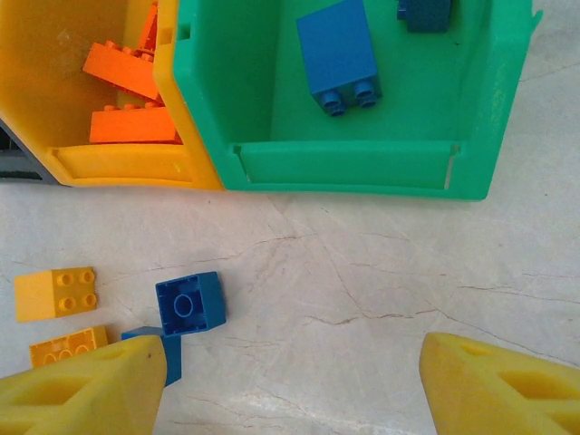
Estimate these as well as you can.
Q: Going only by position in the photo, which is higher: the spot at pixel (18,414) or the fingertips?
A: the fingertips
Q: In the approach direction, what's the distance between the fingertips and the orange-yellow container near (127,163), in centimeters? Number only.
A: 12.0
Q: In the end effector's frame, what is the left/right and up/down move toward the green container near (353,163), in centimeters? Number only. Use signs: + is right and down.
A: 2.7, -2.7
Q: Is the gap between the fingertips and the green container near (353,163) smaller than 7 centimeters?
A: no
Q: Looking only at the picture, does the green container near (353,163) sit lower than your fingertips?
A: no
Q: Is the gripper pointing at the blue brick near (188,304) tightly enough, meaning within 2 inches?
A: no
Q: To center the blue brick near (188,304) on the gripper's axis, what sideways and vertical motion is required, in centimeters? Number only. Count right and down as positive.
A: -5.9, 6.4
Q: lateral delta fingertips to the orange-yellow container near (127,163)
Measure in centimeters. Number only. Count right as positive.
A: -8.9
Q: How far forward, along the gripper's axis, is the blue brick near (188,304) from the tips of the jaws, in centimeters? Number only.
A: 9.6
